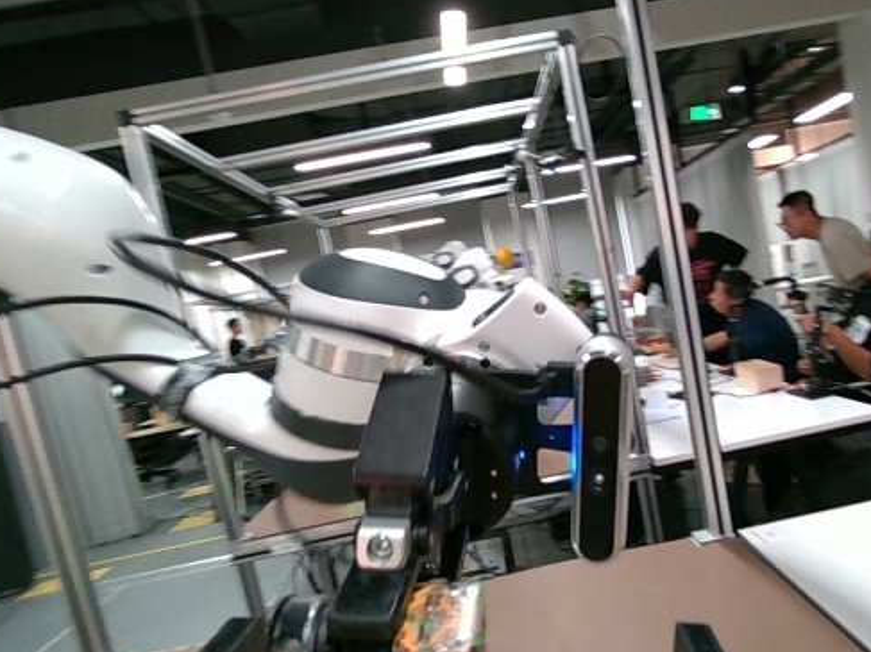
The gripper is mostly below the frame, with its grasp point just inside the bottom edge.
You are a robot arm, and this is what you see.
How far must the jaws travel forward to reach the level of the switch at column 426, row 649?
3.5 inches.

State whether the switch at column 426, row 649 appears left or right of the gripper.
Left.

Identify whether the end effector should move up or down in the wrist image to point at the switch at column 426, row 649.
Down.

